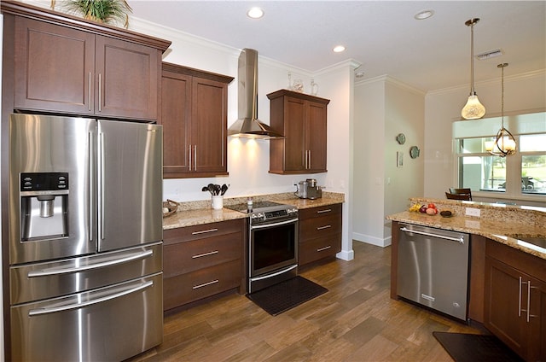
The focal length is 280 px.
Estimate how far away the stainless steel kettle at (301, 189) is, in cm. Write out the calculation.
Edges: (301, 180), (301, 198)
Real size ≈ 28.1 cm
Size in the image = 198 − 180 = 18 px
Distance = focal length × real size ÷ size in the image = 280 × 28.1 ÷ 18 = 437.1 cm
